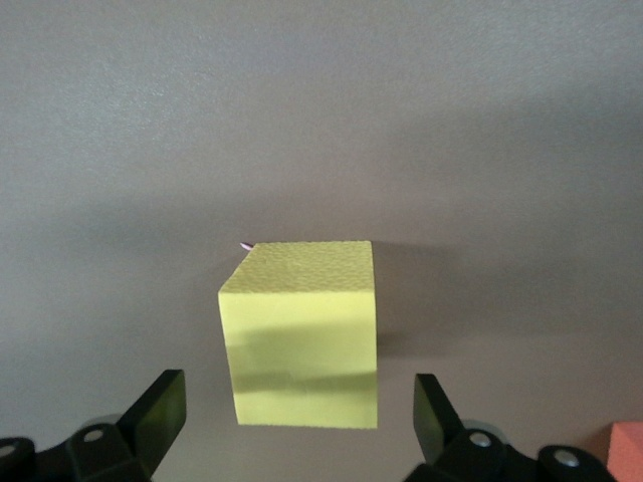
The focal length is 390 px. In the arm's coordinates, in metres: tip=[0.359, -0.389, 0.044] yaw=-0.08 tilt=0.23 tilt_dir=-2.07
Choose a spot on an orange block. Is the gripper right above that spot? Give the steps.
Orange block: at (625, 453)
Going straight down, the gripper lands at: (300, 392)
Error right in the picture: about 0.168 m
Error up in the picture: about -0.063 m
Picture right, in the arm's axes = (cos(yaw), sin(yaw)) = (cos(-0.08), sin(-0.08)) = (0.997, -0.080)
Picture up, in the arm's axes = (-sin(yaw), cos(yaw)) = (0.080, 0.997)
Move = error right * picture right + error up * picture up = 0.168 * (0.997, -0.080) + (-0.063) * (0.080, 0.997) = (0.162, -0.076) m
Goal = tip + move = (0.359, -0.389) + (0.162, -0.076) = (0.521, -0.465) m
Distance to move = sqrt(0.162^2 + (-0.076)^2) = 0.179 m
Lined up (within 0.02 m)? 0.179 >= 0.02, so no
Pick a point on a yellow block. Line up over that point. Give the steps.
Yellow block: at (302, 337)
Going straight down, the gripper lands at: (300, 392)
Error right in the picture: about 0.004 m
Error up in the picture: about 0.031 m
Picture right, in the arm's axes = (cos(yaw), sin(yaw)) = (cos(-0.08), sin(-0.08)) = (0.997, -0.080)
Picture up, in the arm's axes = (-sin(yaw), cos(yaw)) = (0.080, 0.997)
Move = error right * picture right + error up * picture up = 0.004 * (0.997, -0.080) + 0.031 * (0.080, 0.997) = (0.006, 0.031) m
Goal = tip + move = (0.359, -0.389) + (0.006, 0.031) = (0.365, -0.358) m
Distance to move = sqrt(0.006^2 + 0.031^2) = 0.032 m
Lined up already (within 0.02 m)? 0.032 >= 0.02, so no
